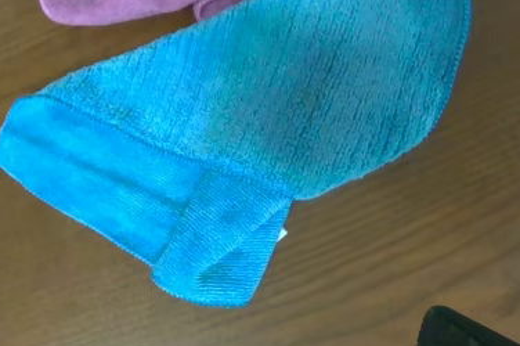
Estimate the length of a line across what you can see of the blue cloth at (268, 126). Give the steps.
Physical size ~ 24.7 cm
Endpoints: (88, 225), (469, 18)
Apparent size = sqrt((469 - 88)**2 + (225 - 18)**2) = 434 px
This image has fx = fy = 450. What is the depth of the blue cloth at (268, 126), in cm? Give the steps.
Depth = focal length * physical size / apparent size = 450 * 24.7 / 434 = 25.6 cm
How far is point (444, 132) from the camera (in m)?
0.255
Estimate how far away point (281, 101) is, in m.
0.253
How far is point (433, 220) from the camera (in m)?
0.247
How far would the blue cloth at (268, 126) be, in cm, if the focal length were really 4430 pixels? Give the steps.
Depth = focal length * physical size / apparent size = 4430 * 24.7 / 434 = 252.1 cm
